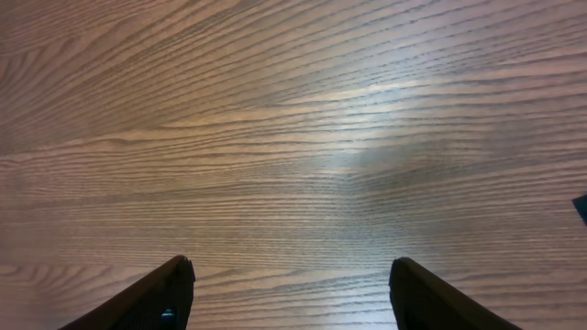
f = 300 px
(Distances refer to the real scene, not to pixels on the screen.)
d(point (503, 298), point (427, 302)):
23.1 cm
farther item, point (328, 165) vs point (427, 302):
point (328, 165)
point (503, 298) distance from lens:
23.8 cm
